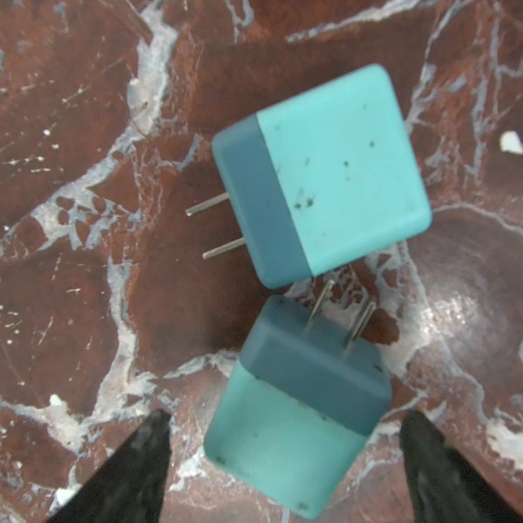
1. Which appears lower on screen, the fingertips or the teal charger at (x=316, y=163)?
the fingertips
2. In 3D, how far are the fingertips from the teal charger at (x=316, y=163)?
about 72 millimetres
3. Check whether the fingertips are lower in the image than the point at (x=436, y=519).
no
